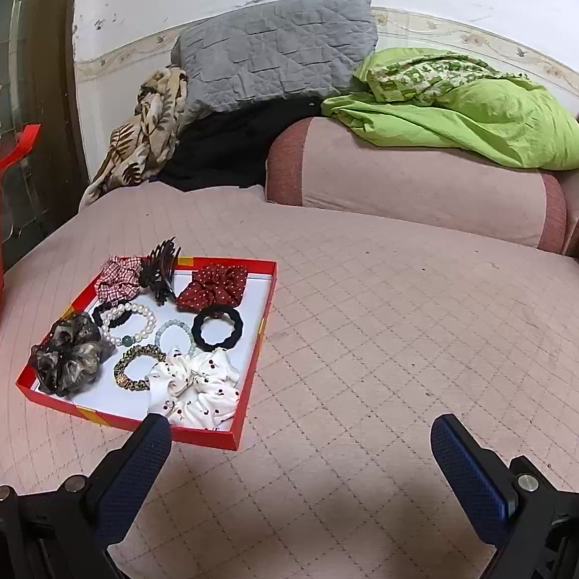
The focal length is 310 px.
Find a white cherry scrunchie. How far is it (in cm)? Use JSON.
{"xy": [196, 388], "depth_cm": 24.6}
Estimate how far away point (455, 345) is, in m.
0.345
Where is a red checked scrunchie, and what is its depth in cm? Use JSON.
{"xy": [118, 285], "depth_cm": 36.8}
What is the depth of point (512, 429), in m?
0.251
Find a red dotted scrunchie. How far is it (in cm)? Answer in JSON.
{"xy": [217, 287], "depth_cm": 34.7}
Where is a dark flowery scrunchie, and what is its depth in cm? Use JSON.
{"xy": [71, 355], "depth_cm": 24.9}
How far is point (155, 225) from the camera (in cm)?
57.1
